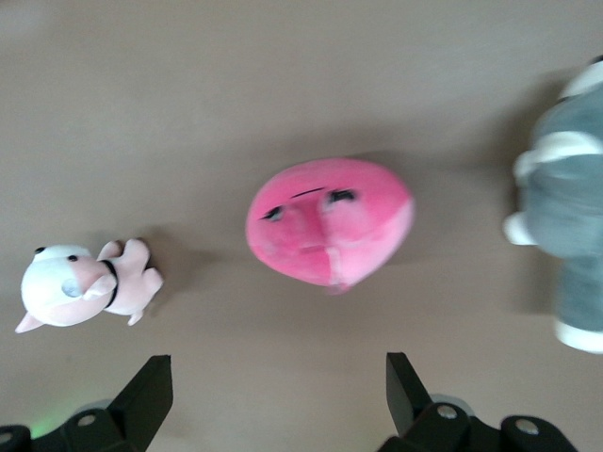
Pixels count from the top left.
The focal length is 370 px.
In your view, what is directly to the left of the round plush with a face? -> A small pink and white animal plush
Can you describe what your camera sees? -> Three soft toys lie in a row on a plain greyish-beige surface: a small pink and white animal, a round pink one with a face, and a grey-blue and white one cut off at the right edge, with two black gripper fingers at the bottom.
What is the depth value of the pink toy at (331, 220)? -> 31.5 cm from the camera.
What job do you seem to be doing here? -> I seem to be getting ready to pick up one of the soft toys, though none is in my gripper yet.
